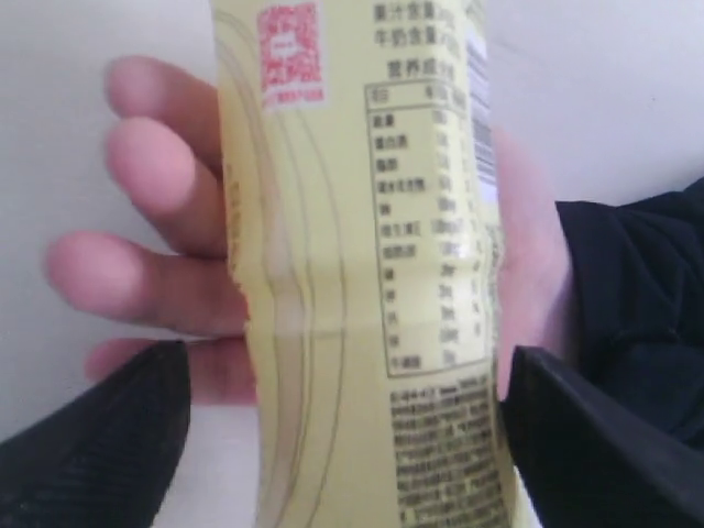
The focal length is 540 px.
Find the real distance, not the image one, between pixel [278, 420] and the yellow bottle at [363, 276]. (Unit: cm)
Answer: Somewhere around 3 cm.
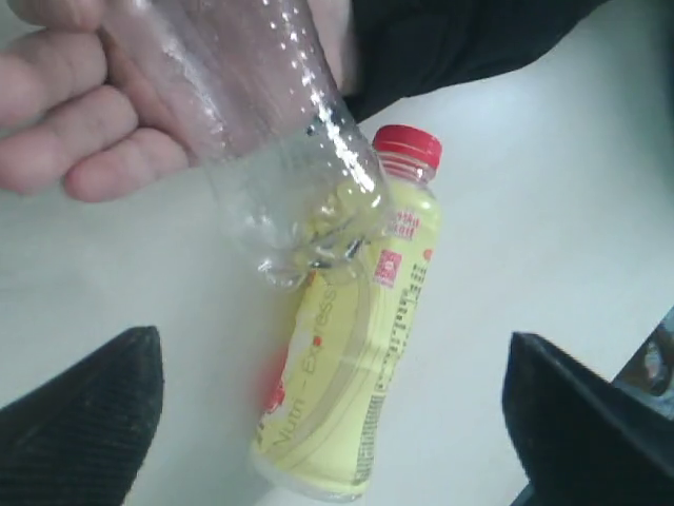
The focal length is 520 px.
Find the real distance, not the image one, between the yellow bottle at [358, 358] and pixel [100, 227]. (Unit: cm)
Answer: Somewhere around 14 cm.
